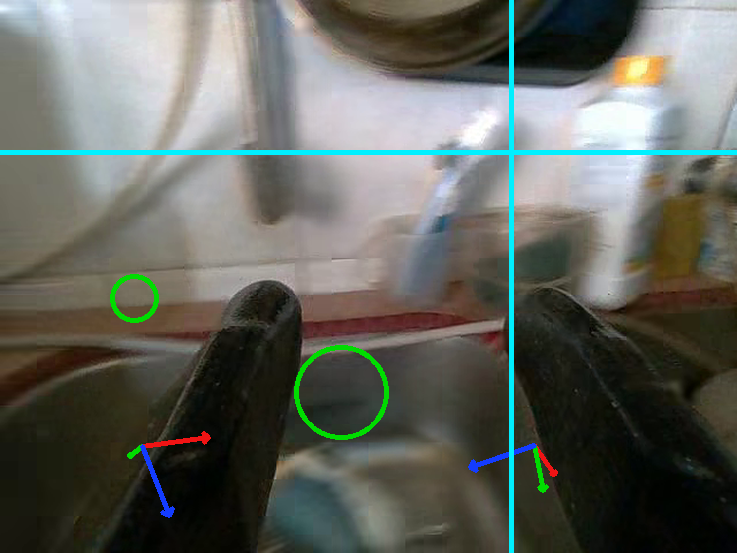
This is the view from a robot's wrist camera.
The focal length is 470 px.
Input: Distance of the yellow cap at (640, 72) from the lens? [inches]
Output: 15.3 in
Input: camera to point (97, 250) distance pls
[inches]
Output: 17.2 in
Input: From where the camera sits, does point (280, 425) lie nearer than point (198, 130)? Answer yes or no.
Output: Yes
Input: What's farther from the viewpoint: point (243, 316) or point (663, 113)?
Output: Point (663, 113)
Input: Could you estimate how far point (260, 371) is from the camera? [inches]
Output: 2.8 in
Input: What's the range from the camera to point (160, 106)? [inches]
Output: 15.8 in
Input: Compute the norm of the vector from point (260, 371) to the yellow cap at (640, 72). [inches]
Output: 17.2 in
